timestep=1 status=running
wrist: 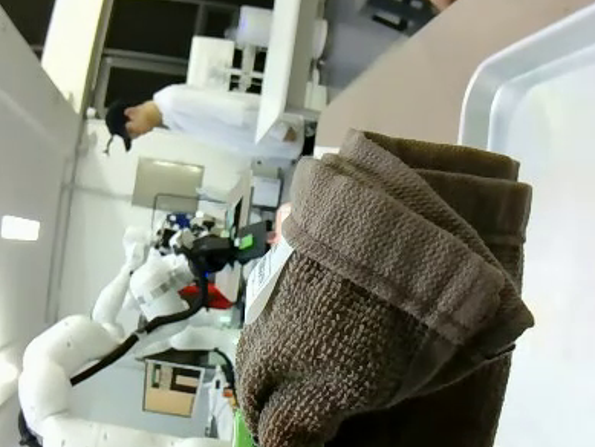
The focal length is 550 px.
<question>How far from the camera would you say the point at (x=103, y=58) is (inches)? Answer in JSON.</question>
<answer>{"estimate_in": 242.8}</answer>
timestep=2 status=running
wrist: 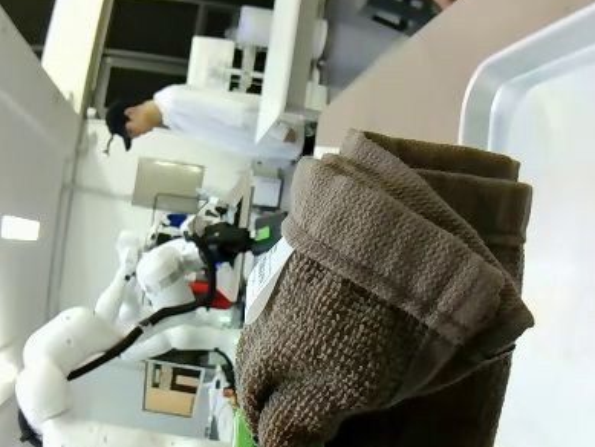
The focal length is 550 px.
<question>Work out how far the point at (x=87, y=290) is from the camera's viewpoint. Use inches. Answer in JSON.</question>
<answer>{"estimate_in": 234.6}</answer>
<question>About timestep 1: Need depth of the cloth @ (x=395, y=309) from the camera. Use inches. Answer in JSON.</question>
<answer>{"estimate_in": 4.5}</answer>
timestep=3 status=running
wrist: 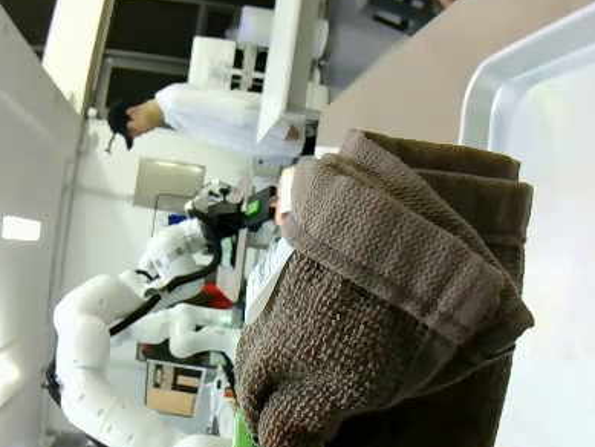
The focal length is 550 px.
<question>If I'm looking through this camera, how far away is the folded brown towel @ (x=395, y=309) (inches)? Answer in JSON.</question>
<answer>{"estimate_in": 4.5}</answer>
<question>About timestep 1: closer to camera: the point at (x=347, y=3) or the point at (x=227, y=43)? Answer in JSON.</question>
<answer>{"estimate": "point at (x=347, y=3)"}</answer>
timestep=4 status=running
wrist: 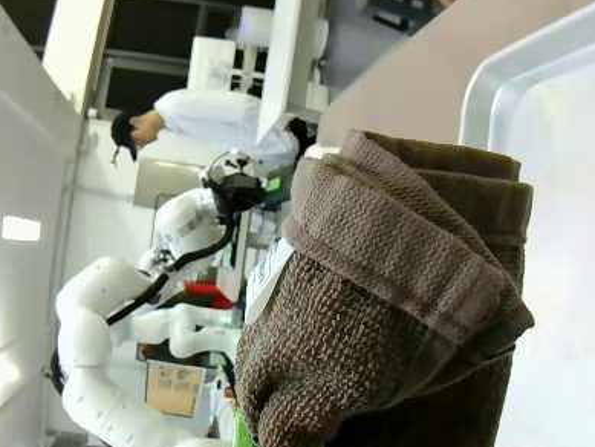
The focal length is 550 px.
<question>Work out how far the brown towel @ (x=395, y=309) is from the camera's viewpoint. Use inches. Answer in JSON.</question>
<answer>{"estimate_in": 4.7}</answer>
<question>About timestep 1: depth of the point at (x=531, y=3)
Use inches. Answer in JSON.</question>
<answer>{"estimate_in": 18.5}</answer>
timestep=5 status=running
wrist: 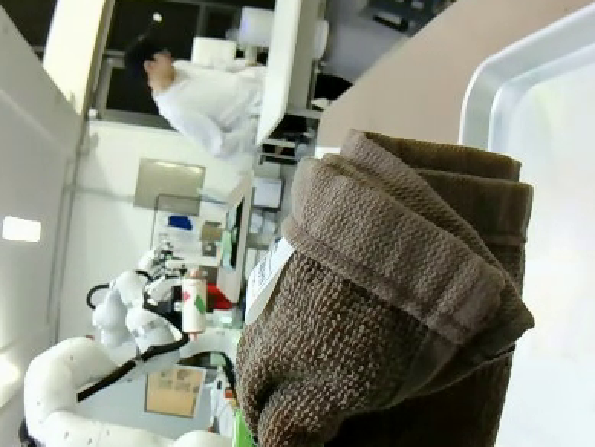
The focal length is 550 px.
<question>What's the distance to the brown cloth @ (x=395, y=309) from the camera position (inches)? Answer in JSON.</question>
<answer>{"estimate_in": 4.3}</answer>
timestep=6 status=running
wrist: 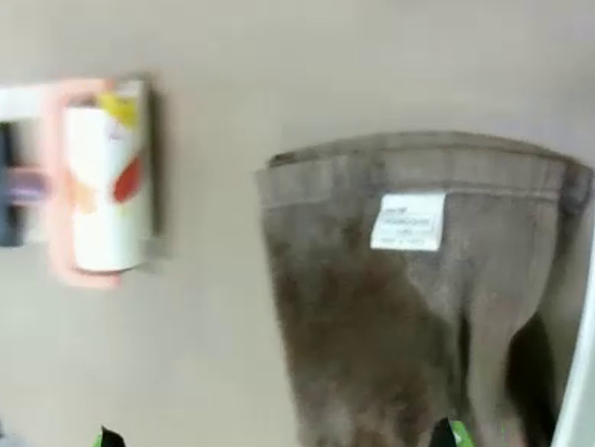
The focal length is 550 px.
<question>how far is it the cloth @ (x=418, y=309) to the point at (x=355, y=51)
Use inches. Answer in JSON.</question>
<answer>{"estimate_in": 4.9}</answer>
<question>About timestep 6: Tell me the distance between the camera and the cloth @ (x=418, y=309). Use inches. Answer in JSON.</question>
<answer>{"estimate_in": 9.4}</answer>
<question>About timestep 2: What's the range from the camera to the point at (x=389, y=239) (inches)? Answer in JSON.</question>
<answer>{"estimate_in": 4.5}</answer>
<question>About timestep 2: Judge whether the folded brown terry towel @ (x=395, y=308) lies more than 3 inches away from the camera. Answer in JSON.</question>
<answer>{"estimate": true}</answer>
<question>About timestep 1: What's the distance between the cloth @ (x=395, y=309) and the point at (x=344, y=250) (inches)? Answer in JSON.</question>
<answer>{"estimate_in": 0.6}</answer>
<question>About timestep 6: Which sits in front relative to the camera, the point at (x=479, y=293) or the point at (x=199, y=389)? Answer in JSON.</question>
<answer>{"estimate": "point at (x=479, y=293)"}</answer>
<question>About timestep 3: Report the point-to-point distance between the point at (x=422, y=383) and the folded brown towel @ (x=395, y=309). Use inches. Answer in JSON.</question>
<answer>{"estimate_in": 0.7}</answer>
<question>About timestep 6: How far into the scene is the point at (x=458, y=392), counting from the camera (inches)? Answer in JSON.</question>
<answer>{"estimate_in": 9.1}</answer>
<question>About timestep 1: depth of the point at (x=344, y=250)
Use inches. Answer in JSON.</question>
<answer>{"estimate_in": 4.6}</answer>
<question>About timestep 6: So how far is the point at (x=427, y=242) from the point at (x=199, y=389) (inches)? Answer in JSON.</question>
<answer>{"estimate_in": 8.4}</answer>
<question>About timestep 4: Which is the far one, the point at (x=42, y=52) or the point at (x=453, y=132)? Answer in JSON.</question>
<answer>{"estimate": "point at (x=42, y=52)"}</answer>
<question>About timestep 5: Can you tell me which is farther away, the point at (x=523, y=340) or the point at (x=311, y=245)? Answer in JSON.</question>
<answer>{"estimate": "point at (x=523, y=340)"}</answer>
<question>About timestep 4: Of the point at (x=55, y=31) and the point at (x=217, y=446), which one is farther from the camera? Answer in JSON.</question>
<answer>{"estimate": "point at (x=55, y=31)"}</answer>
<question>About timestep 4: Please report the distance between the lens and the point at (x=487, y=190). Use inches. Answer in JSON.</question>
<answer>{"estimate_in": 5.4}</answer>
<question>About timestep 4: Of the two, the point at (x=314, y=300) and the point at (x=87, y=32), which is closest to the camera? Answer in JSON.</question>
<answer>{"estimate": "point at (x=314, y=300)"}</answer>
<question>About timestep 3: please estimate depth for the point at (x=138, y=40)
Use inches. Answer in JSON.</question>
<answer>{"estimate_in": 246.2}</answer>
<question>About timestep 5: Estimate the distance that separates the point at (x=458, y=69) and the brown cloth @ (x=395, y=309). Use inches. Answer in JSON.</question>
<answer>{"estimate_in": 22.4}</answer>
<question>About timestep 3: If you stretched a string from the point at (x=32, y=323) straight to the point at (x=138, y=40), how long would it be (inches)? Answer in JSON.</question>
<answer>{"estimate_in": 137.0}</answer>
